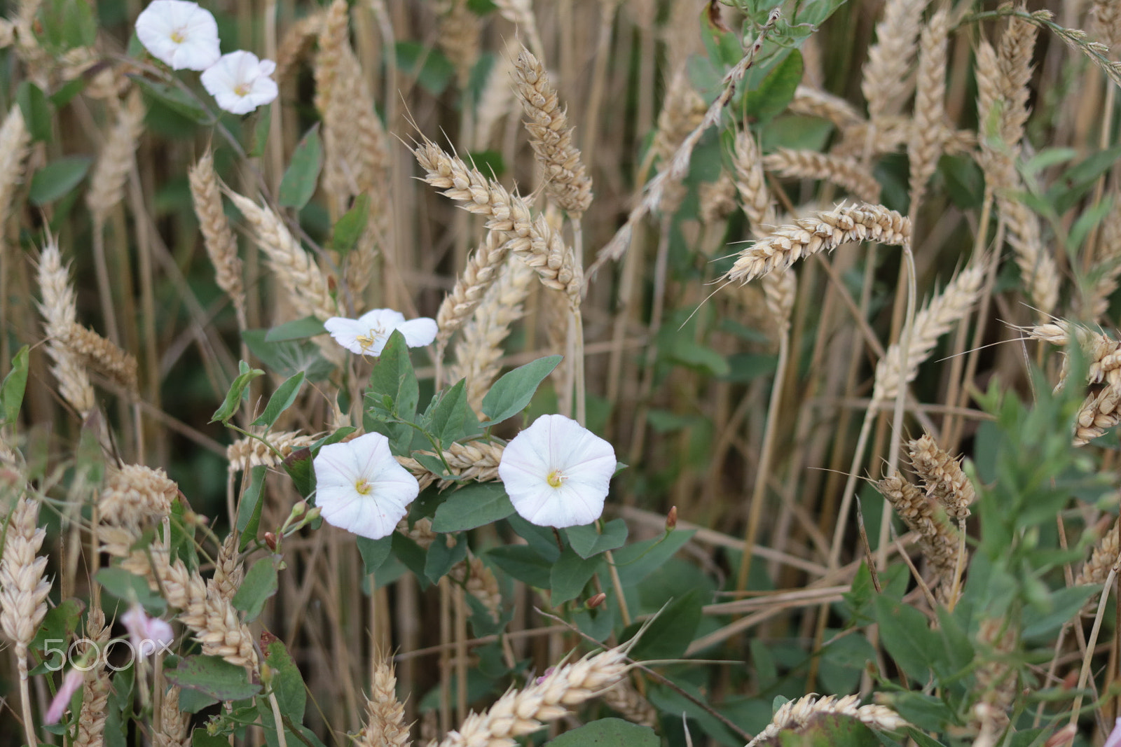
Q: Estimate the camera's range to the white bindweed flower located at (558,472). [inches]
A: about 13.1 in
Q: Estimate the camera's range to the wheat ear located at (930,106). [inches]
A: about 16.8 in
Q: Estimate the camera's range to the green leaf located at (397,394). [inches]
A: about 12.9 in
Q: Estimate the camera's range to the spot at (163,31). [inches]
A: about 16.1 in
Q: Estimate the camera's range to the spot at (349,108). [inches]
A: about 18.2 in
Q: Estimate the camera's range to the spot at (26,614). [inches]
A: about 12.3 in
